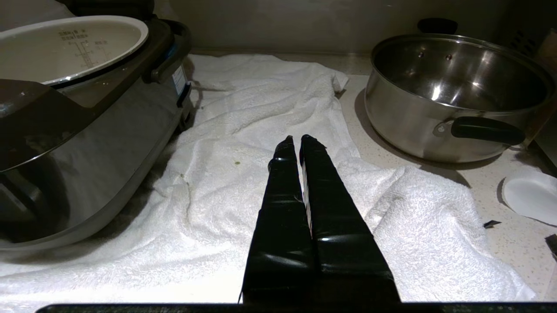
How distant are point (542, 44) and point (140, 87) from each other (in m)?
0.557

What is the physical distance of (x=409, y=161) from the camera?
16.22 inches

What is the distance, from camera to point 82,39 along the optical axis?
1.364 feet

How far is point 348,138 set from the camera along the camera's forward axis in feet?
1.414

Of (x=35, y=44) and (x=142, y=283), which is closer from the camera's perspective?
(x=142, y=283)

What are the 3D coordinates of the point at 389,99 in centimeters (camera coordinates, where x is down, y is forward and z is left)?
(-7.9, 37.7, -14.7)

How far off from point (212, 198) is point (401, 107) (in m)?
0.269

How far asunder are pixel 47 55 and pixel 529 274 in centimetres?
66.8

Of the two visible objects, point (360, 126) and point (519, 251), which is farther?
point (360, 126)

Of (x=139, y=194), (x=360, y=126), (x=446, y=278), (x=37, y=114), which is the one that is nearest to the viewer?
(x=37, y=114)

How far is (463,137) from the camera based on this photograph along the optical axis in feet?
1.042

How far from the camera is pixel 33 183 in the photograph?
0.218 m

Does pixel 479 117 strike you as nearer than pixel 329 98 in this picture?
Yes

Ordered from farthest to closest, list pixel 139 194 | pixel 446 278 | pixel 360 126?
pixel 360 126 > pixel 139 194 > pixel 446 278

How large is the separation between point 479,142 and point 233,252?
0.325m

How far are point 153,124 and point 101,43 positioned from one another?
19.2cm

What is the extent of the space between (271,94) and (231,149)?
147 millimetres

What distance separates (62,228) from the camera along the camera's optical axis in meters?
0.256

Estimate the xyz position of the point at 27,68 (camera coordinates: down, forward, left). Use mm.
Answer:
(-123, 379, 343)

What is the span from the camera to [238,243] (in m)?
0.310

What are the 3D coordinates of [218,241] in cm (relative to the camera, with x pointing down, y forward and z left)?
(9.2, 31.2, 6.8)

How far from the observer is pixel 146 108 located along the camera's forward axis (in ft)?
1.070

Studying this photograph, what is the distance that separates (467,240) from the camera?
0.931 feet
